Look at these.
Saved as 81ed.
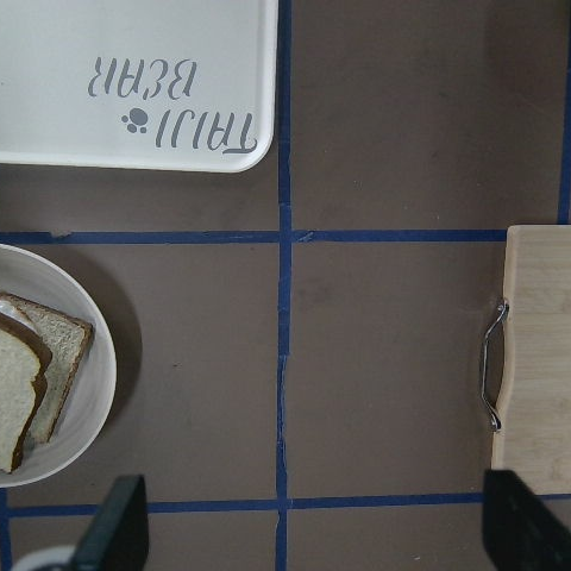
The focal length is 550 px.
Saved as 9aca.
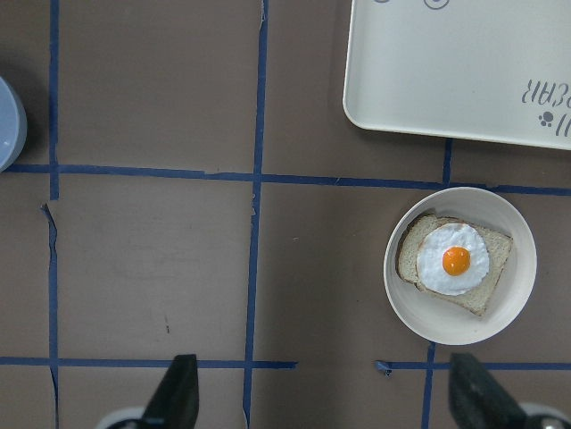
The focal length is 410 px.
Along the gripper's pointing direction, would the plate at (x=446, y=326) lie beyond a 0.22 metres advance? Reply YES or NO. YES
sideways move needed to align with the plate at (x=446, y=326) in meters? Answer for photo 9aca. 0.193 metres to the right
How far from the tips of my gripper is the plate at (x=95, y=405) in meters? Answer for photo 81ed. 0.338 metres
